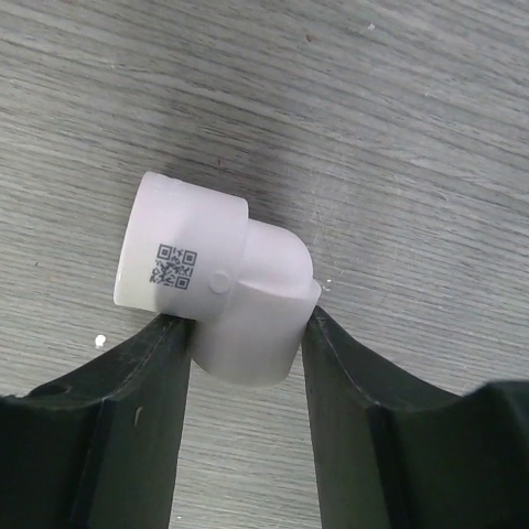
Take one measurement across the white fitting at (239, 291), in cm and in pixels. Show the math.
True size ≈ 5.7 cm
Edges: (124, 245), (308, 319)
Apparent size = sqrt((308 - 124)^2 + (319 - 245)^2) = 198 px
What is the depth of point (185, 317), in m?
0.13
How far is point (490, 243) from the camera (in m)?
0.15
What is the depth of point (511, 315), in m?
0.16
